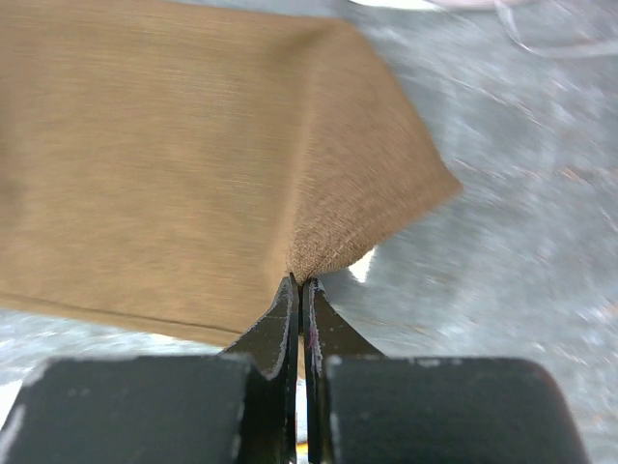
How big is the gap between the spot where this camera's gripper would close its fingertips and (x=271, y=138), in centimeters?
15.1

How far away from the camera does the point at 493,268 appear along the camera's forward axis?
276mm

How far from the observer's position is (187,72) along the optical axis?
0.265 m

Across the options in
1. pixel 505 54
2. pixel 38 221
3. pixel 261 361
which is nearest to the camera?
pixel 261 361

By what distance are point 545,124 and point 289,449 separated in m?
0.282

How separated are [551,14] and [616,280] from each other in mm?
194

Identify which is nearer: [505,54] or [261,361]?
[261,361]

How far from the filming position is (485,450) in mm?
29

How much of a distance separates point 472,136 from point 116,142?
0.256 m

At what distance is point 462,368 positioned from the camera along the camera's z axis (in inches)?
1.33

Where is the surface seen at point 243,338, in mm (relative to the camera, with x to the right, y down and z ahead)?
(-15, 24, 87)

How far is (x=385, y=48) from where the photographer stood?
0.259 m

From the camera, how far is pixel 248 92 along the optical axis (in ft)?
0.872

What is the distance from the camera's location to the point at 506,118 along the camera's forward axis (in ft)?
0.861

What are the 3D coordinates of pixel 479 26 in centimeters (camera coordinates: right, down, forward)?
(11.8, -14.1, 25.5)

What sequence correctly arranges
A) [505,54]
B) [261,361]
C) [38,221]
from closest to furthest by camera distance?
1. [261,361]
2. [505,54]
3. [38,221]

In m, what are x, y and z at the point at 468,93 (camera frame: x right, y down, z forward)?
(0.113, -0.097, 0.261)

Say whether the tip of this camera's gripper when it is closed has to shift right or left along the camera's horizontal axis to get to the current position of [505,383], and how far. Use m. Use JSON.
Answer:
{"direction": "right", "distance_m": 0.019}

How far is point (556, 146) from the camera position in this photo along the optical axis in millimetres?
264

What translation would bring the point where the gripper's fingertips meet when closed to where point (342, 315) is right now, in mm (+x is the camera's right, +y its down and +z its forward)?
(28, 41, 136)

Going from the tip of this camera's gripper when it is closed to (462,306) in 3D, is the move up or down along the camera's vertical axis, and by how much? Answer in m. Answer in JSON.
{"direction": "down", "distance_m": 0.034}

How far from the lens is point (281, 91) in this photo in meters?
0.265

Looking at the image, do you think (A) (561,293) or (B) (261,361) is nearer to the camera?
(B) (261,361)

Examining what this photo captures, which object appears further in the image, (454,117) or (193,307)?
(193,307)

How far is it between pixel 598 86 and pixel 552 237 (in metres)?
0.107

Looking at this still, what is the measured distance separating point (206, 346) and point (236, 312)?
3.7 cm

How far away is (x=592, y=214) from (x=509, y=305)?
88 millimetres
